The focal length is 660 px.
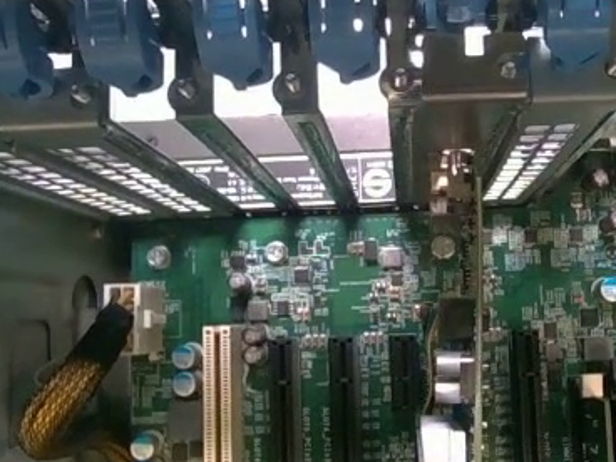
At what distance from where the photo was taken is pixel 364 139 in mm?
153

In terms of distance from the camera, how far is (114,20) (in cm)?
11.7

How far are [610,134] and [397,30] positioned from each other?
0.358 ft

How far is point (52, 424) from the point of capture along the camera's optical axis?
0.555ft

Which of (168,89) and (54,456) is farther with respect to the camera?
(54,456)

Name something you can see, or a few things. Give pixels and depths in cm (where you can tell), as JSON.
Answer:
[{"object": "gpu", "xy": [466, 343]}, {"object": "green motherboard", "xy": [327, 277], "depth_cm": 23.1}]

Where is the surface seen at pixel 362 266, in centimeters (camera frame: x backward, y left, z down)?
(-23.0, -1.9, 1.3)

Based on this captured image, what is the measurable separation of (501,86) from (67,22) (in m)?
0.081

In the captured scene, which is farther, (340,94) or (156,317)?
(156,317)

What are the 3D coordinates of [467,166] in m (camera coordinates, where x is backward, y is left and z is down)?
(-0.168, -0.042, -0.017)

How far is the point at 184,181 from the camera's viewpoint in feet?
0.612

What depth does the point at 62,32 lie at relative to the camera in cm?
12.9

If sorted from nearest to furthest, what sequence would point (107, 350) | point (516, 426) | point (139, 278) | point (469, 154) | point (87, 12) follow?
point (87, 12), point (469, 154), point (107, 350), point (516, 426), point (139, 278)

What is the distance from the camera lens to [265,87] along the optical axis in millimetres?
129

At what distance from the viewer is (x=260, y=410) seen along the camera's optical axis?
22.7 cm

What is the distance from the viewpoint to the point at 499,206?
22.5cm

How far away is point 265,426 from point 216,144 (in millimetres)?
115

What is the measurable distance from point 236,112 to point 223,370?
0.113 metres
